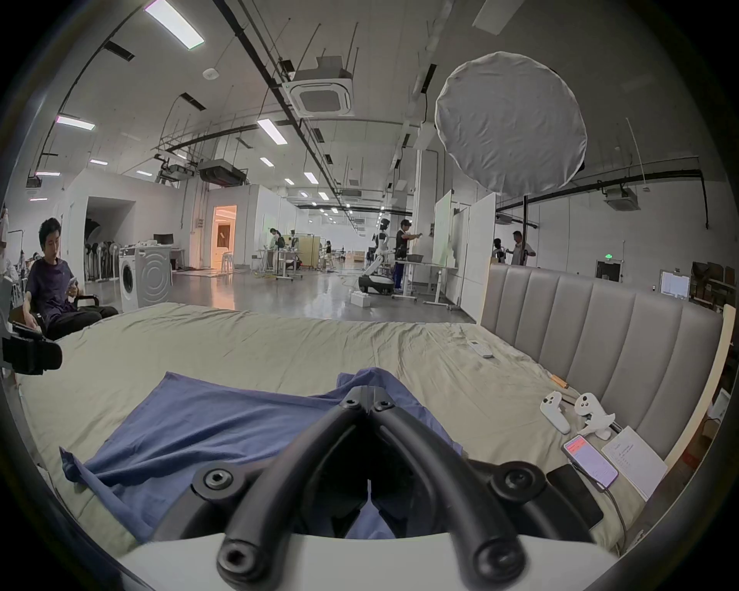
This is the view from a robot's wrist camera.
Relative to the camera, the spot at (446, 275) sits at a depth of 4.35 m.
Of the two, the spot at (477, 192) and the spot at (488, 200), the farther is the spot at (477, 192).
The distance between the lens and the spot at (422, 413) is 0.43 m.
